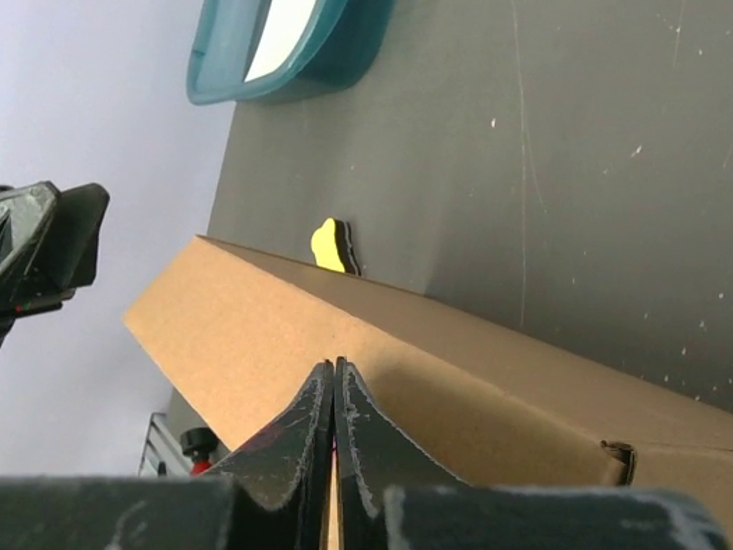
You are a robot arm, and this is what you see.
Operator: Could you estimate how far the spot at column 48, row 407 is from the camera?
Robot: 29.9 inches, roughly.
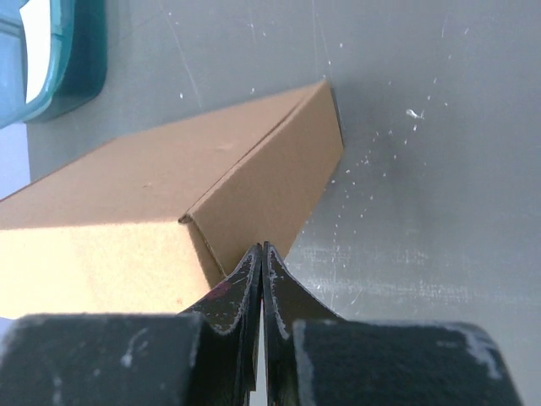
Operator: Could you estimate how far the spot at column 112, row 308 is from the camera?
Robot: 6.4 inches, roughly.
